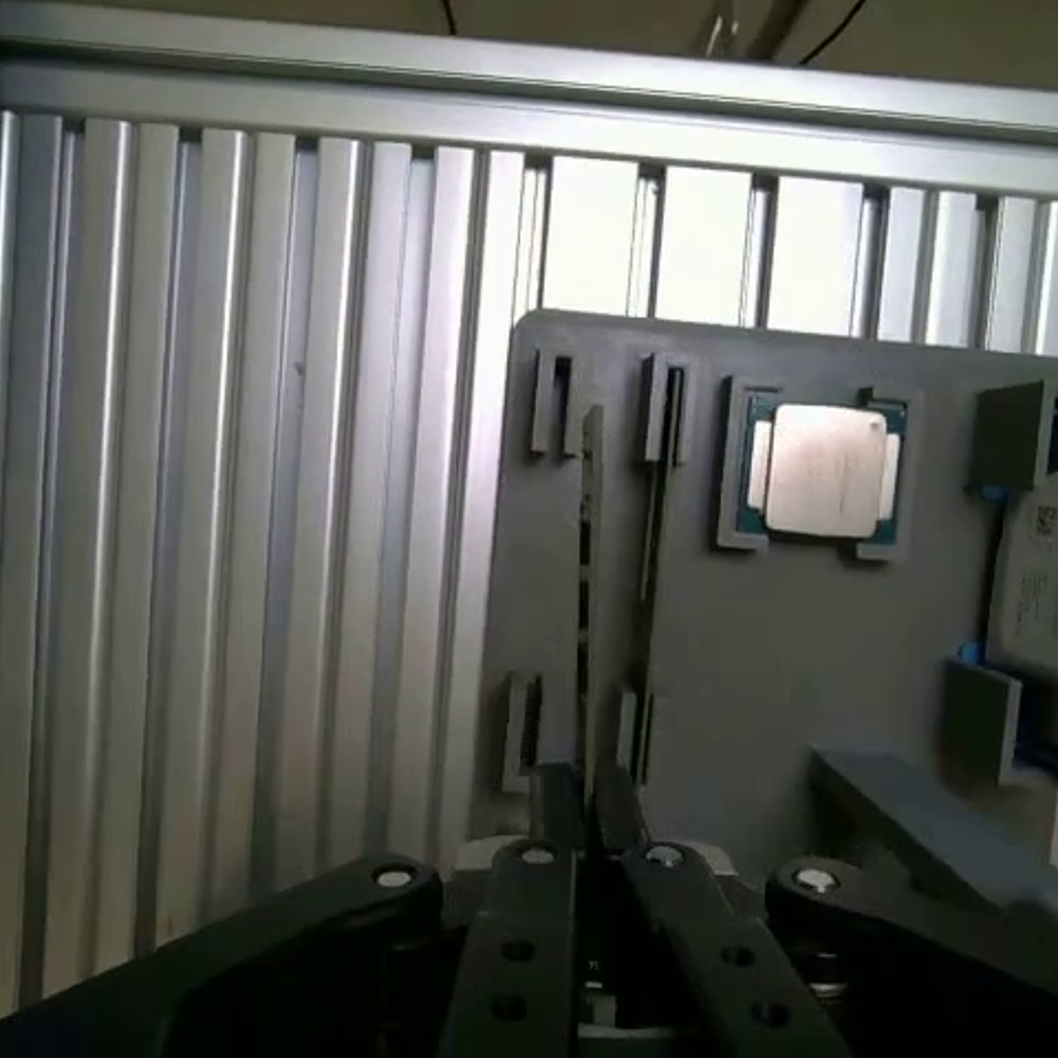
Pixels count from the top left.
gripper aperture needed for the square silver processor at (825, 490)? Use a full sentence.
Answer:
The width of the square silver processor at (825, 490) is 4.0 centimetres.
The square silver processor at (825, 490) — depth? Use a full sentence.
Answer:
The square silver processor at (825, 490) sits 28.5 centimetres from the camera.
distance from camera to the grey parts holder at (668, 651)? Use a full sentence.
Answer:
The estimated depth of the grey parts holder at (668, 651) from the camera is 30.1 centimetres.
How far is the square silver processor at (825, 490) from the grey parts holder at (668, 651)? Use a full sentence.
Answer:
The distance separating the square silver processor at (825, 490) and the grey parts holder at (668, 651) is roughly 7.5 centimetres.
